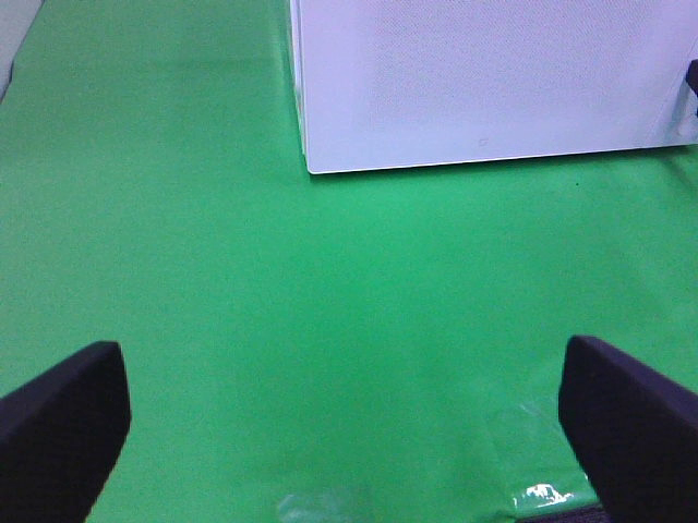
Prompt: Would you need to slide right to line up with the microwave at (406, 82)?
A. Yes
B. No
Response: A

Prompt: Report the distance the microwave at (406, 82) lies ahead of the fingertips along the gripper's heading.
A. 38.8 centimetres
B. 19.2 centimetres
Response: A

